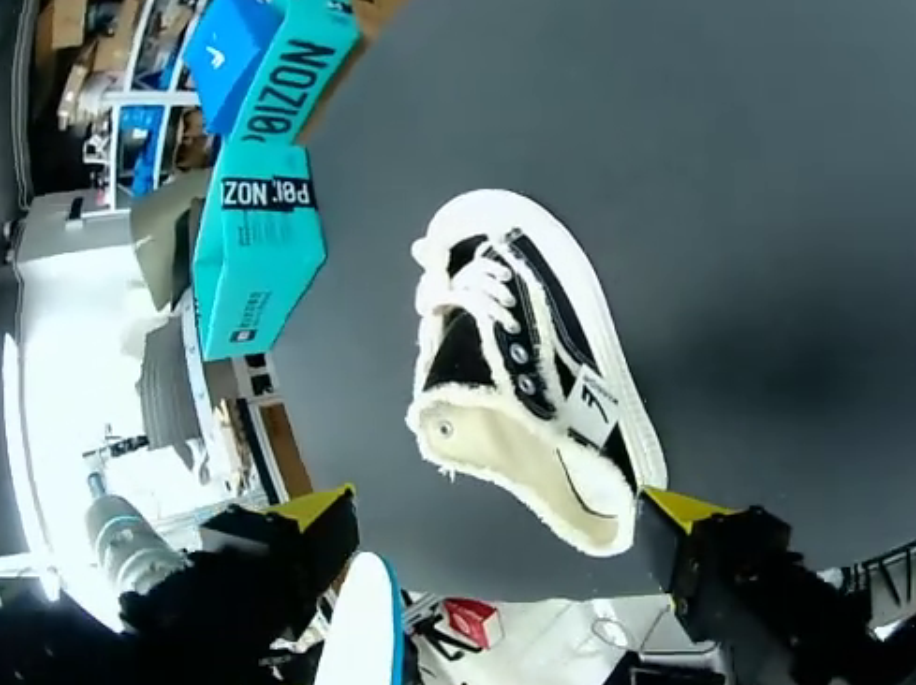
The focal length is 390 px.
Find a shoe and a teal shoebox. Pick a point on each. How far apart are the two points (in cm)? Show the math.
Shoe: pixel (529, 407), depth ~ 19.8 cm
Teal shoebox: pixel (259, 251), depth ~ 42.3 cm
Offset across the image ~ 33.9 cm
Depth offset = 42.3 - 19.8 = 22.5 cm
Straight-line distance = sqrt(offset across the image**2 + depth offset**2) = sqrt(33.9**2 + 22.5**2) = 40.7 cm
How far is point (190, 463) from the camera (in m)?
2.20
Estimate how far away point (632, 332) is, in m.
0.24
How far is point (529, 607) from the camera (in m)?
1.45
